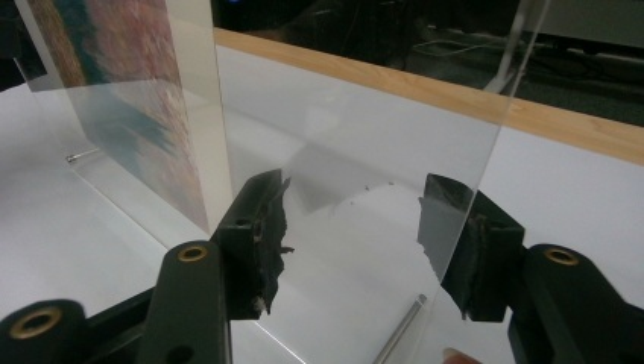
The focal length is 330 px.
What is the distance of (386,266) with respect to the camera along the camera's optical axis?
0.093m

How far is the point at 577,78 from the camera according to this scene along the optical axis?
1.601 metres

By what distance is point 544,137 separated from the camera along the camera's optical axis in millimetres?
291

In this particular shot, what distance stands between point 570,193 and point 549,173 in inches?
0.88

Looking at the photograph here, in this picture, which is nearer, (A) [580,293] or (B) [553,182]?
(A) [580,293]

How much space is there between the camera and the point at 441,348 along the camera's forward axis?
17.4 centimetres

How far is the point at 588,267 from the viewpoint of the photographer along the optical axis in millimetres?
69

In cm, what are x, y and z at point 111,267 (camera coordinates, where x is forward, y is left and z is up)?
(22.4, 14.4, -5.9)

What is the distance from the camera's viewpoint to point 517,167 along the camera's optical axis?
0.874 ft

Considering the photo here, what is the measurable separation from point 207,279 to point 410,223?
0.048m

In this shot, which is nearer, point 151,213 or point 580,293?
point 580,293

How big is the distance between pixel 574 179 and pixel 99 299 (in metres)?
0.347

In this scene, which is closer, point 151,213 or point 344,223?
point 344,223

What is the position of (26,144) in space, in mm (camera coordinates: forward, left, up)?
(342, 308, 38)

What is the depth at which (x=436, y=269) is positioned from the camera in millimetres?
85

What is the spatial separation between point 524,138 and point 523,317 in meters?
0.267

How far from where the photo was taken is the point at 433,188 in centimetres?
7.5
